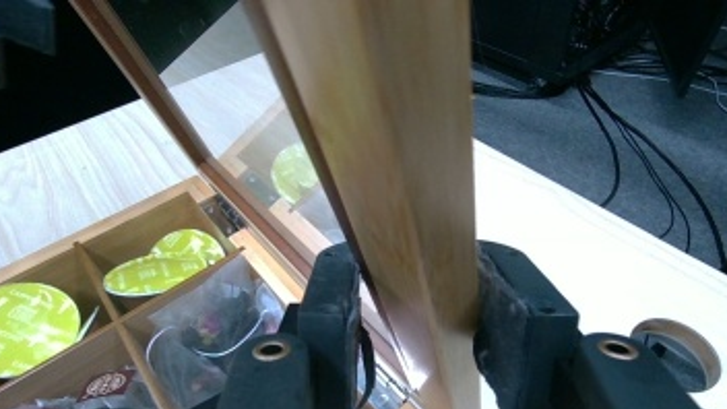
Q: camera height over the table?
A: The lens's height over the table is 25.4cm.
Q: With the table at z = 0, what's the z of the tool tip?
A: The fingertips are 16.6cm off the table.
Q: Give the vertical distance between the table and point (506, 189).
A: Measured up from the table, point (506, 189) is at 0.0cm.
